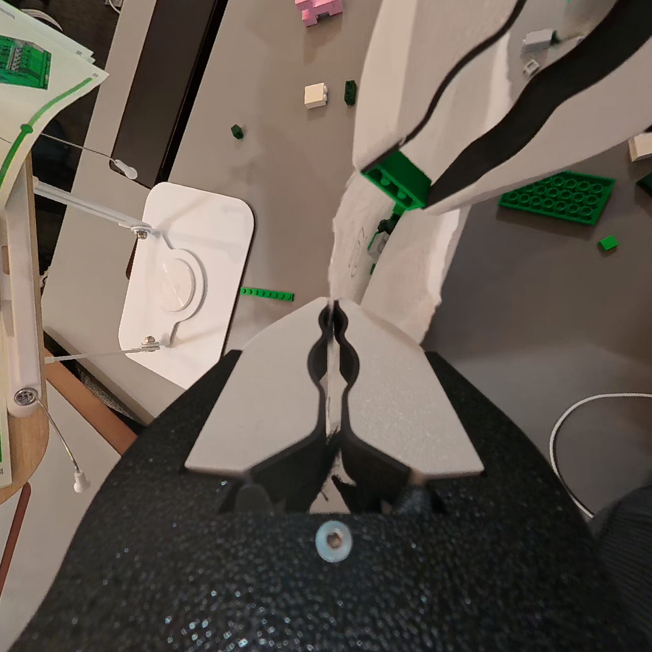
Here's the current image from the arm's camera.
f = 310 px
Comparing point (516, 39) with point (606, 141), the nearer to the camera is point (606, 141).
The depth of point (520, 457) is 6.6 cm.
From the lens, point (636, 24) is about 6.4 cm away.
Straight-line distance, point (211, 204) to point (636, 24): 35.7 cm.
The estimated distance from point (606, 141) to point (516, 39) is 24.6 cm.
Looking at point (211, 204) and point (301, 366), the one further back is point (211, 204).
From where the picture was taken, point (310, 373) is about 8.8 cm away.
